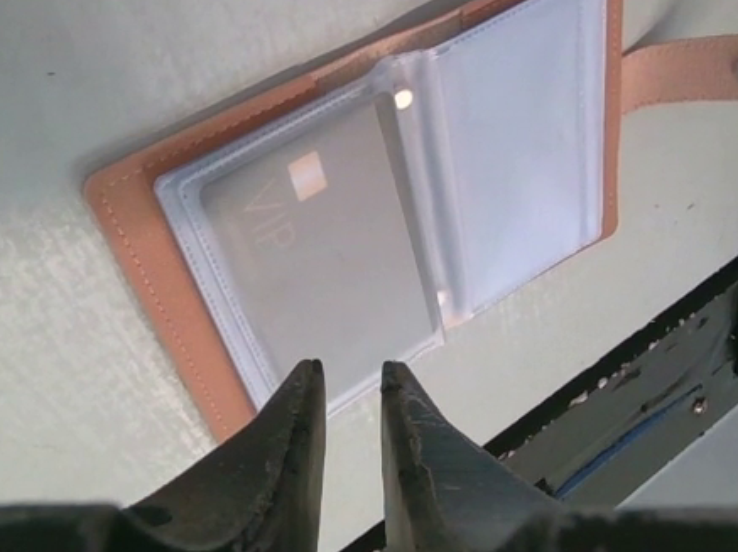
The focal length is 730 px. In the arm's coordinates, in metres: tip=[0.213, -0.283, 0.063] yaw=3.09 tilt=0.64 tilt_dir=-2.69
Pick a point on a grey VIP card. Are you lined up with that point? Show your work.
Grey VIP card: at (308, 218)
Going straight down, the gripper lands at: (244, 267)
Offset right in the image ≈ 0.019 m
Offset up in the image ≈ 0.009 m
Image right, in the arm's axes = (cos(yaw), sin(yaw)) = (cos(3.09), sin(3.09)) = (-0.999, 0.052)
Image up, in the arm's axes = (-sin(yaw), cos(yaw)) = (-0.052, -0.999)
Move = offset right × image right + offset up × image up = 0.019 × (-0.999, 0.052) + 0.009 × (-0.052, -0.999) = (-0.019, -0.008) m
Goal = tip + move = (0.213, -0.283) + (-0.019, -0.008) = (0.194, -0.291) m
Length of the move = √((-0.019)² + (-0.008)²) = 0.021 m
Lined up (within 0.02 m)? 0.021 ≥ 0.02, so no
